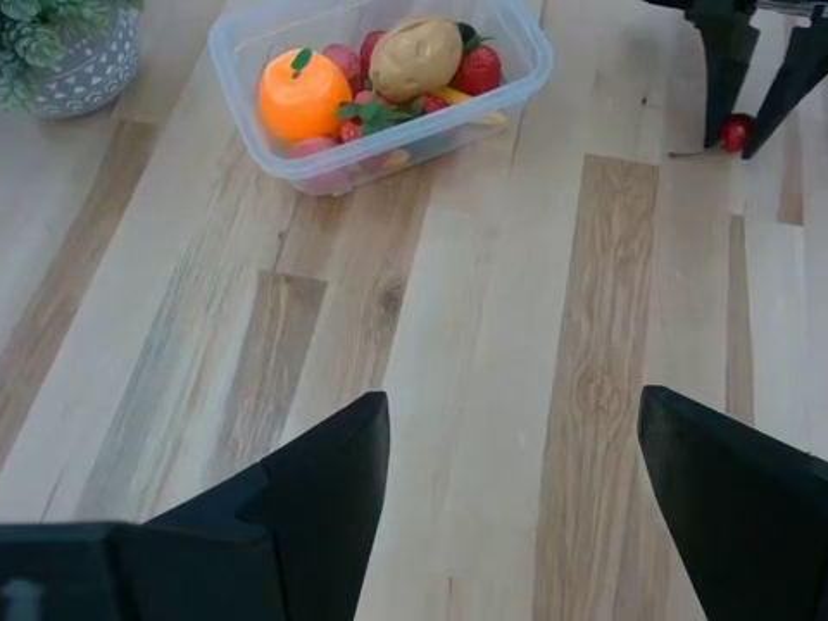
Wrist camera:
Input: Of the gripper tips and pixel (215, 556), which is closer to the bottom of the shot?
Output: pixel (215, 556)
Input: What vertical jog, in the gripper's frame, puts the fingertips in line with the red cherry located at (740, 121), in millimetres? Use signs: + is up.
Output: 52
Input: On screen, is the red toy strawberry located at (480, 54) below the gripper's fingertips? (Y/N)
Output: N
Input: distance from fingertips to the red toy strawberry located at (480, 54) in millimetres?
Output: 287
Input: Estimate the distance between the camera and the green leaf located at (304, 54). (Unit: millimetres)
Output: 309
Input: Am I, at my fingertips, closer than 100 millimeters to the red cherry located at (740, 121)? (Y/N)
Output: N
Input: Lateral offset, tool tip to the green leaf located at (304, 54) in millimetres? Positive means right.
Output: -98
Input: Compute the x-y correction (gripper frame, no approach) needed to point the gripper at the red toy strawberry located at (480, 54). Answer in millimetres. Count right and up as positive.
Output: [1, 89]
